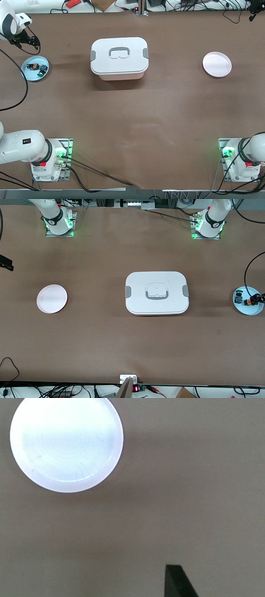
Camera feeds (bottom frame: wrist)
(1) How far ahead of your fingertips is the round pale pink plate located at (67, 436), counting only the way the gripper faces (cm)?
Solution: 36.9 cm.
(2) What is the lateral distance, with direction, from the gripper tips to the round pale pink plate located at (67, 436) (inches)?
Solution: 1.3 in to the left.
